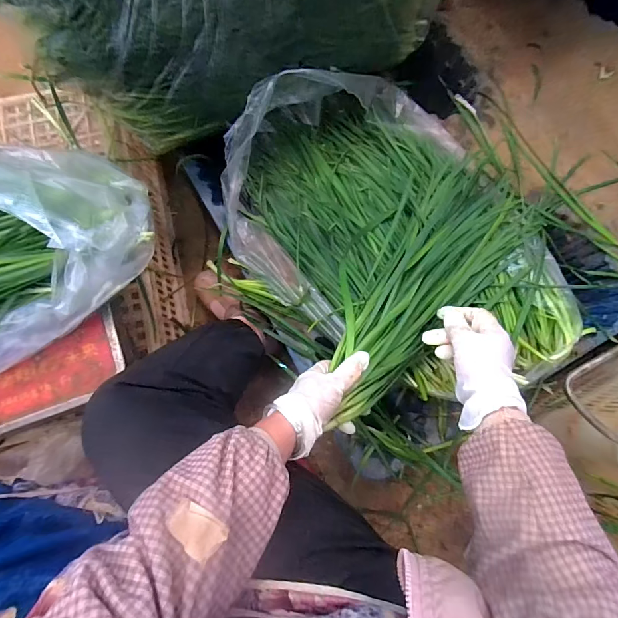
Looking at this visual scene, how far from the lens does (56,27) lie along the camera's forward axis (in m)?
0.406

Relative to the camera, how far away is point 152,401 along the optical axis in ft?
1.203

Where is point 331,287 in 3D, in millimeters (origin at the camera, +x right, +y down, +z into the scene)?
(35, -33, 582)

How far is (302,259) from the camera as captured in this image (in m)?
0.600

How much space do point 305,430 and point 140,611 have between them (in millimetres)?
189

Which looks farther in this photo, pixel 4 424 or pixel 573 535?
pixel 4 424

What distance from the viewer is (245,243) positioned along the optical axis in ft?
2.041

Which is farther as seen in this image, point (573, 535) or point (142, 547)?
point (573, 535)

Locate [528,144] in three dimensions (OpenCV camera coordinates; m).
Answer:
(0.406, -0.305, 0.690)

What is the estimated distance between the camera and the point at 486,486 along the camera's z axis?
0.327 m

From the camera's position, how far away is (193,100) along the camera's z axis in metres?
0.543

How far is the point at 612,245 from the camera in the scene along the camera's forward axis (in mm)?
656

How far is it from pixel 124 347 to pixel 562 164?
0.795 metres

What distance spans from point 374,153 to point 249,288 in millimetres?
310

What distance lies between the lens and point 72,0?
1.278 feet

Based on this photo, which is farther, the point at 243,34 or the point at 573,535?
the point at 243,34

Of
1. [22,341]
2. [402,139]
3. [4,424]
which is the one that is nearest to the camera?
[22,341]

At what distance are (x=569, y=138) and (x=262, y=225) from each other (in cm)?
59.3

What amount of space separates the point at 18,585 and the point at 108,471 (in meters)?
0.122

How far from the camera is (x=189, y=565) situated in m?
0.242

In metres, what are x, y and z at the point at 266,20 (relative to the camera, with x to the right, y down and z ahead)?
(-0.055, -0.372, 0.481)

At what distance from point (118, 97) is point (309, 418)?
1.671 feet

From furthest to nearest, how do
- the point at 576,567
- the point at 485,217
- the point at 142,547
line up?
the point at 485,217
the point at 576,567
the point at 142,547
